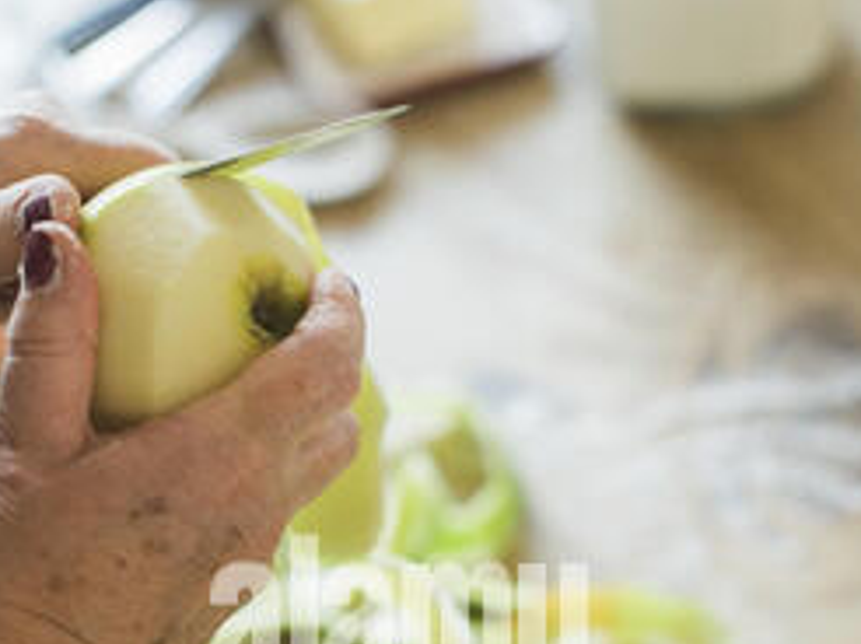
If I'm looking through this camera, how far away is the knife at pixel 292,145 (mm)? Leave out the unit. 784
